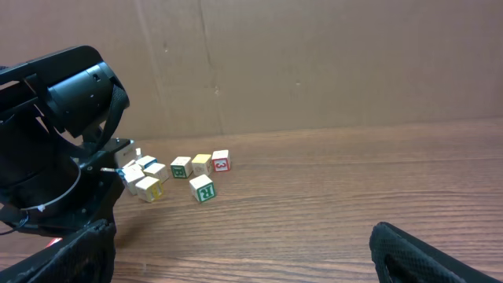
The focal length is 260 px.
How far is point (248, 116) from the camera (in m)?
0.618
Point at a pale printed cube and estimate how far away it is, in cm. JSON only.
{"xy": [203, 191], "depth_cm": 40.7}
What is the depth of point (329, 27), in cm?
51.4
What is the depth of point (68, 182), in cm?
24.6
